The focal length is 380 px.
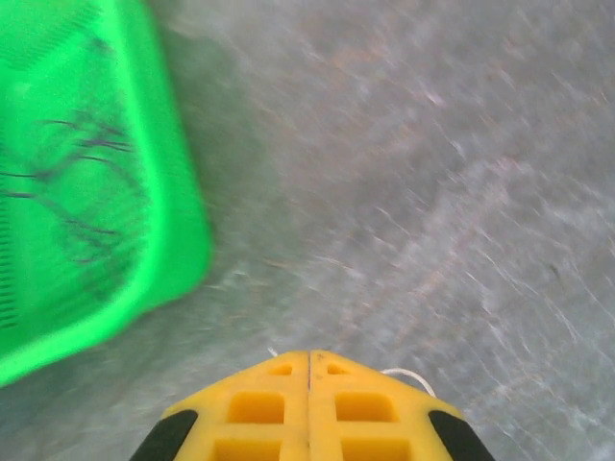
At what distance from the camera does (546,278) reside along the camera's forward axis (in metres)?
0.209

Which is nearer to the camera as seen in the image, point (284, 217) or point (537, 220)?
point (537, 220)

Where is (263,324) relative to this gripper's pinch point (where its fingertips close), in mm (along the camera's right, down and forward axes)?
(-33, 32, 168)

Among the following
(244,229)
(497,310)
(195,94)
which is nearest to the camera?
(497,310)

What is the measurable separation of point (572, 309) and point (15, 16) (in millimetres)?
524

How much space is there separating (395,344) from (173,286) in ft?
0.479

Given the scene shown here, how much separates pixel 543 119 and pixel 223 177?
0.225 m

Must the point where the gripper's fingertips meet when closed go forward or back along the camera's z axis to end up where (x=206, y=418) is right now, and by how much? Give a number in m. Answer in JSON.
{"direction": "back", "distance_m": 0.032}

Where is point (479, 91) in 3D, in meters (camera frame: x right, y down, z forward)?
(0.110, -0.089, 0.244)

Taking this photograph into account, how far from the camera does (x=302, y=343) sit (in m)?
0.249

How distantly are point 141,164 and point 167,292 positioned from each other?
90 millimetres

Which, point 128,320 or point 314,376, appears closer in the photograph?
point 314,376

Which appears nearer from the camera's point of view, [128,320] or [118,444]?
[128,320]

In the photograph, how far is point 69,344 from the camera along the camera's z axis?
0.192 m

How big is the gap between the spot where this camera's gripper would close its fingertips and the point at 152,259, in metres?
0.123

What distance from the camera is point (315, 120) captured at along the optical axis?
0.282 meters

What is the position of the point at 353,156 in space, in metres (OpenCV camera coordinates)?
(0.029, -0.050, 0.265)

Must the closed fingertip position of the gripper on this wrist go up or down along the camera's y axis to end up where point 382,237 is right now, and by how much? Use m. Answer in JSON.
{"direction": "up", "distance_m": 0.028}

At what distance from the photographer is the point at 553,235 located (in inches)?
8.34

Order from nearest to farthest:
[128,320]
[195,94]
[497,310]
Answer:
1. [128,320]
2. [497,310]
3. [195,94]

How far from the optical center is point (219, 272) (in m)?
0.282

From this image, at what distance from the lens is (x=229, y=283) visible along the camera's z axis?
0.277 m

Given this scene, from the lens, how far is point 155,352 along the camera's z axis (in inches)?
11.30

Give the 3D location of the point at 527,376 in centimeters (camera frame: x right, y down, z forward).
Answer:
(11.7, 8.1, 20.2)

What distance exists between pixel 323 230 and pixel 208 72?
0.184m

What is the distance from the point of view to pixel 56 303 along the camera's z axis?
1.065 ft

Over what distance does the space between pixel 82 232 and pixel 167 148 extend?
0.141 meters
